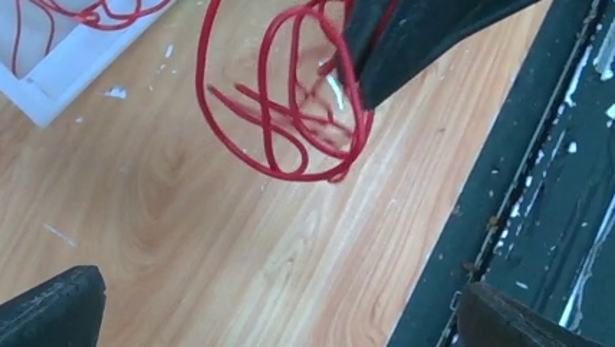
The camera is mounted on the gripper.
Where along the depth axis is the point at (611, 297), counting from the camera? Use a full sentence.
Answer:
From where the picture was taken, the point at (611, 297) is about 42.8 cm away.
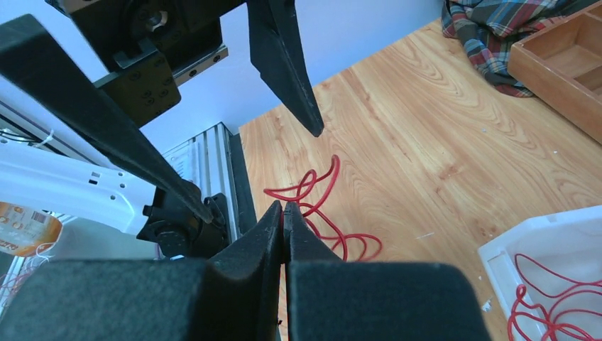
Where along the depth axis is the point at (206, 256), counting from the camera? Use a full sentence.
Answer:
From where the picture was taken, the point at (206, 256) is about 44.5 cm away.
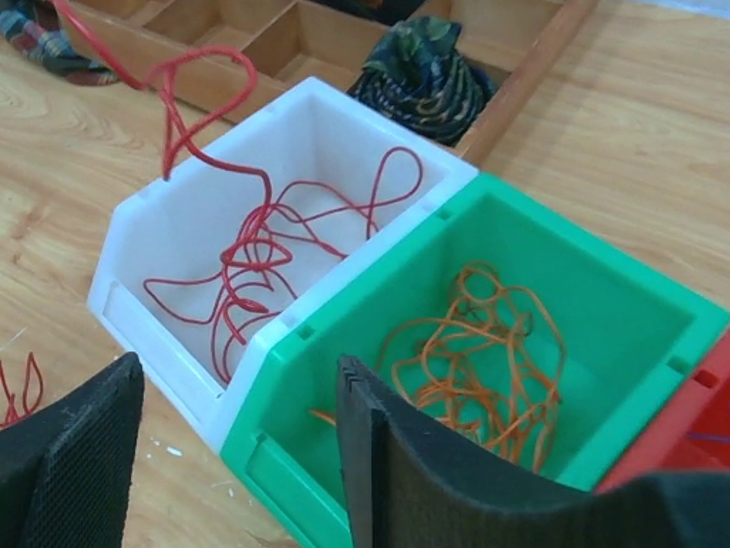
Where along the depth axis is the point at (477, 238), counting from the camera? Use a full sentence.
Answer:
From where the picture was taken, the point at (477, 238) is about 31.6 cm away.
